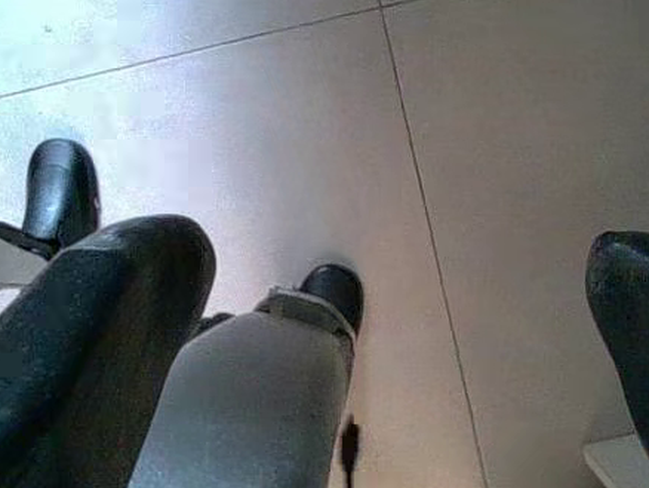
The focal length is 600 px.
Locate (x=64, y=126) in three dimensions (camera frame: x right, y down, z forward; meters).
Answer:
(-0.265, -0.120, 0.619)

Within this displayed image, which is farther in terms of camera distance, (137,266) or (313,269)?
(313,269)

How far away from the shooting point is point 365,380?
0.629 m

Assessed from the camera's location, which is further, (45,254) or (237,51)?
(237,51)

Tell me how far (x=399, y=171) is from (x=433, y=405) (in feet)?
0.803

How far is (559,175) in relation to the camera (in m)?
0.584

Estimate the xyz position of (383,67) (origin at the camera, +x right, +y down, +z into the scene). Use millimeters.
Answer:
(58, -174, 580)

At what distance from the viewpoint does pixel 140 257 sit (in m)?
0.078

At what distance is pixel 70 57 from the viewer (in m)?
0.612

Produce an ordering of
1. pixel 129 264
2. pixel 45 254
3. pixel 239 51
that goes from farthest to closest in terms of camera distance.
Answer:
pixel 239 51, pixel 45 254, pixel 129 264

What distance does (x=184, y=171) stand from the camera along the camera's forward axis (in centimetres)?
61.3

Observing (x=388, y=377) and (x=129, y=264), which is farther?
(x=388, y=377)

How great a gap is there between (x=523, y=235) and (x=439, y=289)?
102 millimetres

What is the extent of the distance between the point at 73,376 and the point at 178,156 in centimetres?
57.2

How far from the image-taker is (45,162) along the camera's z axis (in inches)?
23.81

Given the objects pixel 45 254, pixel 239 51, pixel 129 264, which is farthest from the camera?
pixel 239 51

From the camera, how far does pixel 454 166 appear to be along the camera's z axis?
0.587 meters

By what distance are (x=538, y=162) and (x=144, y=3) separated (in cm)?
42.5

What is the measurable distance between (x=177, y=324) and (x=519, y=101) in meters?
0.550

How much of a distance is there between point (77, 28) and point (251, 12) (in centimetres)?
17.9

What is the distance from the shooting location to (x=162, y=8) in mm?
595

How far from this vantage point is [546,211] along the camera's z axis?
59.2 cm

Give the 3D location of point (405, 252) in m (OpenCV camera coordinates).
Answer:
(0.082, 0.008, 0.604)
